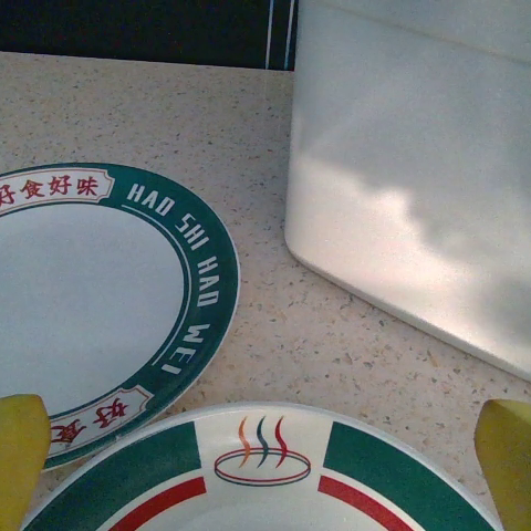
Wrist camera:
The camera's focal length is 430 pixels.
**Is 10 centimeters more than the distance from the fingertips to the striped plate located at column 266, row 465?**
yes

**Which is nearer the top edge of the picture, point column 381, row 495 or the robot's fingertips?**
the robot's fingertips

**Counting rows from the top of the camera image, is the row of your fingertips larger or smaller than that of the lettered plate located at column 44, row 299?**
larger

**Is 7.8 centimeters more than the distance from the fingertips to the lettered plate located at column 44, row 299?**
no

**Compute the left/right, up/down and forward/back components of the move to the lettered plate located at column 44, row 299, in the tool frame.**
10.3 centimeters to the left, 3.5 centimeters down, 10.5 centimeters forward

